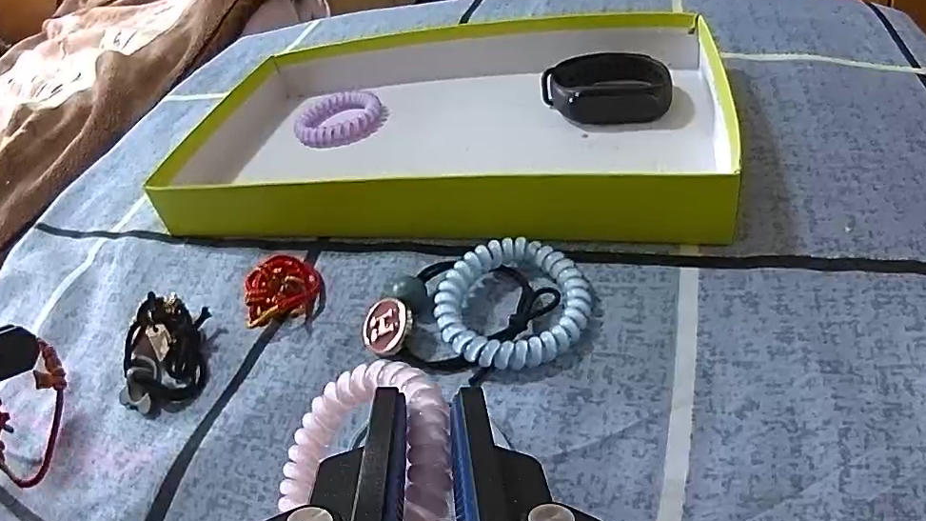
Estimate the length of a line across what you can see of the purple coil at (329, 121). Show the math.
True size ≈ 5.3 cm
Opposite edges: (294, 132), (383, 107)
Apparent size = √((383 - 294)² + (132 - 107)²) = 92 px
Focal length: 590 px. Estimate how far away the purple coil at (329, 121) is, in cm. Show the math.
Depth = focal length · true size / apparent size = 590 · 5.3 / 92 = 34.0 cm
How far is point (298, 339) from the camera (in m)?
0.215
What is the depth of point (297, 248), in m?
0.258
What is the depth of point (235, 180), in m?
0.318
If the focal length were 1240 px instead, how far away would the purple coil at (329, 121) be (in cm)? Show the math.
Depth = focal length · true size / apparent size = 1240 · 5.3 / 92 = 71.4 cm
